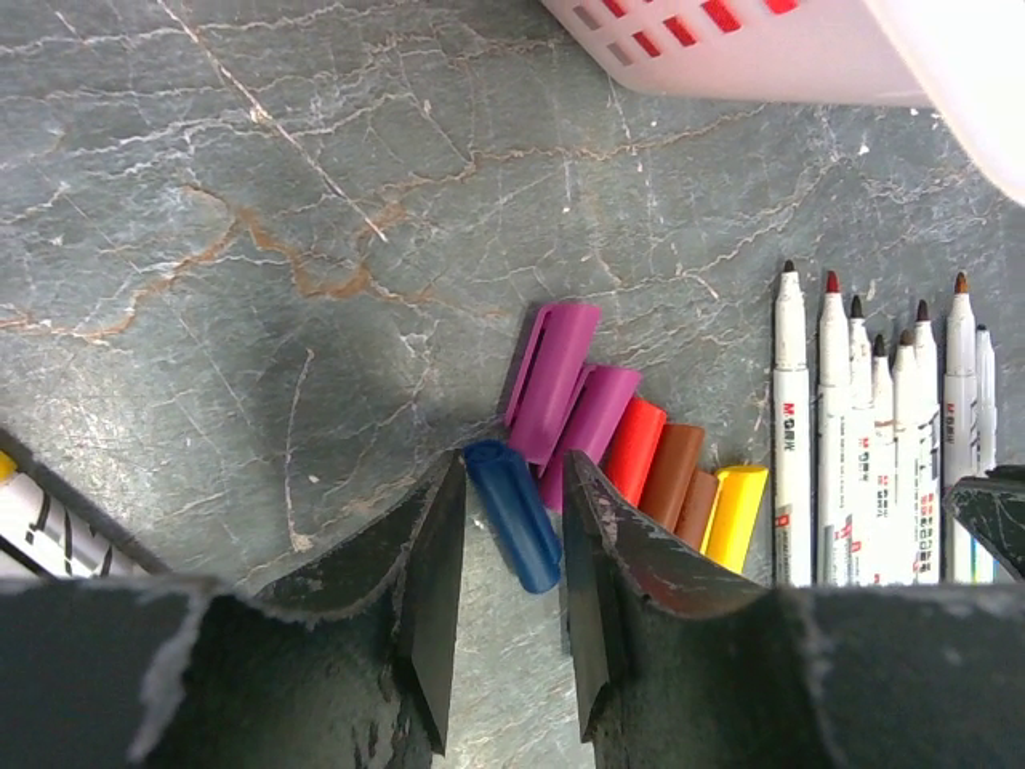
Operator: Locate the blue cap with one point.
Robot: <521, 529>
